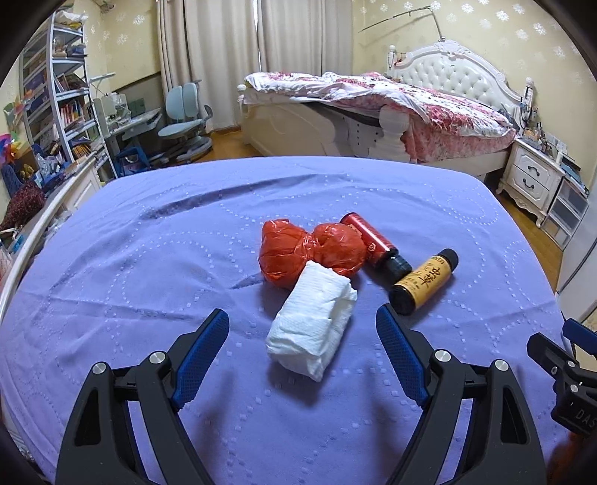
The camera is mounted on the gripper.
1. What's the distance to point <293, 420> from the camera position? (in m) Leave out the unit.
0.102
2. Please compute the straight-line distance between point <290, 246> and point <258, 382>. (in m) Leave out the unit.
0.088
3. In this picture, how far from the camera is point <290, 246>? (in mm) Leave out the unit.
146
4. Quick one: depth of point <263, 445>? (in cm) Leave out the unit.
9.0
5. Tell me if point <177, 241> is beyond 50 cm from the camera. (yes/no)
no
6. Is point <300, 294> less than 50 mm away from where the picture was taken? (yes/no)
no
